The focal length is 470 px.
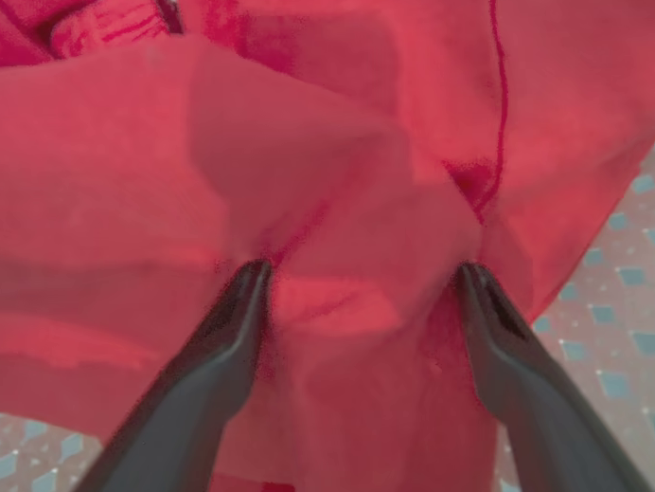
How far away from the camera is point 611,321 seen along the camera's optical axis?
114mm

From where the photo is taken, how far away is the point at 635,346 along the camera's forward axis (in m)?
0.106

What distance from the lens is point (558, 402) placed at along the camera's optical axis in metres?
0.068

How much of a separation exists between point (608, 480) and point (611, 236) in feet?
0.287

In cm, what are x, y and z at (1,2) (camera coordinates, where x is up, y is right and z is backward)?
(5.0, -6.7, -9.7)

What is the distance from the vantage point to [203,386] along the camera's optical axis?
7.3 cm

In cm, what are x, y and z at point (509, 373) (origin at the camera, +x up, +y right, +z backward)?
(-2.2, 3.1, -7.6)

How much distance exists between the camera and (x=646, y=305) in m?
0.108

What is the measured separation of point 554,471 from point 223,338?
55mm

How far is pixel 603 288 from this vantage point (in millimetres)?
121

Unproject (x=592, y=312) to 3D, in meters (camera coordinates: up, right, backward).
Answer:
(-0.018, 0.071, -0.120)

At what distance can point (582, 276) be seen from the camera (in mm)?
128

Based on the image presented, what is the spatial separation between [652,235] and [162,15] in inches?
5.19

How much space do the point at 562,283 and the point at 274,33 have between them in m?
0.101

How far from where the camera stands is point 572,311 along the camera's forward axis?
125mm

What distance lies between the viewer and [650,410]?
0.095m
